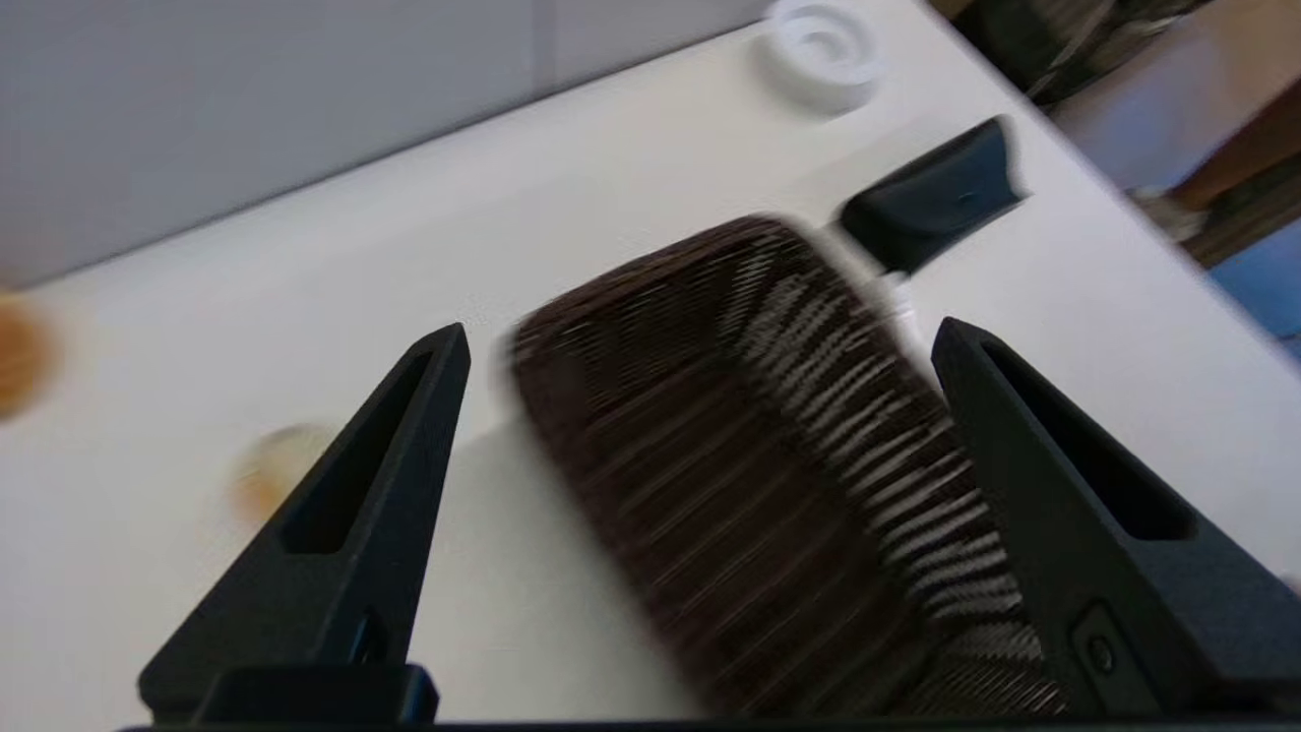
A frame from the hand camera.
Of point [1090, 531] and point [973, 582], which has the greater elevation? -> It's point [1090, 531].
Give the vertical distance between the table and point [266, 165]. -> Its height is 1.2 inches.
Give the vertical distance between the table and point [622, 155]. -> It's 0.0 inches up.
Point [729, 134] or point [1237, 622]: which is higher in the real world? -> Point [1237, 622] is higher.
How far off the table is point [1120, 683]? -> It's 12.3 inches up.
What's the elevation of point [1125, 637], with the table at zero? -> Its height is 12.5 inches.
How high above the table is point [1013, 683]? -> Its height is 1.6 inches.
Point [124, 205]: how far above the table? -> Its height is 1.4 inches.
